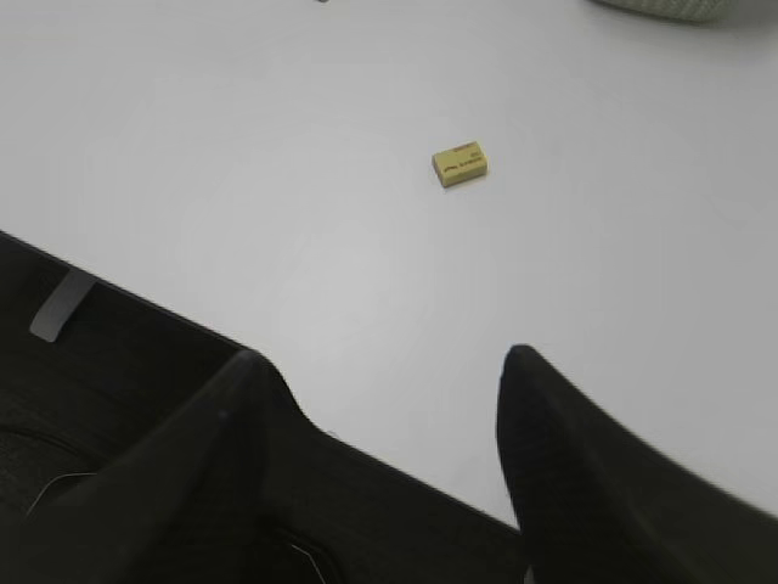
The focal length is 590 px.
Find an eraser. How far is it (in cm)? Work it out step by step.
Pixel: (463, 163)
Edges: (437, 171), (484, 156)
Size in pixels = sqrt((484 - 437)**2 + (171 - 156)**2) = 49 px
Real size ~ 3.3 cm
Depth = focal length * real size / size in pixels = 590 * 3.3 / 49 = 39.7 cm
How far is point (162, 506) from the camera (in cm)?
7.0
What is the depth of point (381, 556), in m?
0.889
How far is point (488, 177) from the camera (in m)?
0.396
